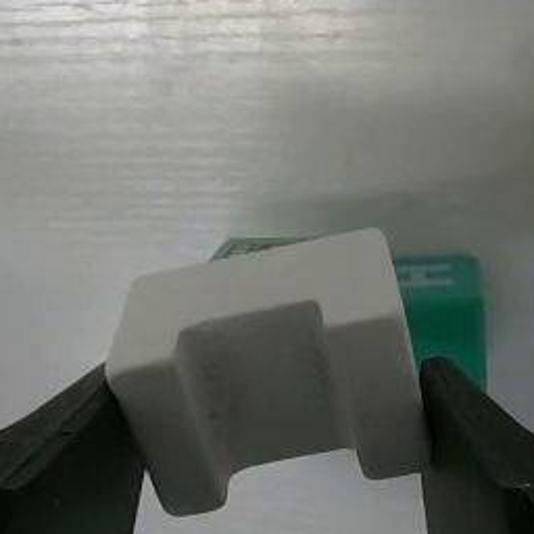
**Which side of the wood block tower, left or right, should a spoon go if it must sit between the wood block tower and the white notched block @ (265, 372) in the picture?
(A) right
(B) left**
(B)

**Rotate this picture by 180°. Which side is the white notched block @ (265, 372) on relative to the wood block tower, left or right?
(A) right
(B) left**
(A)

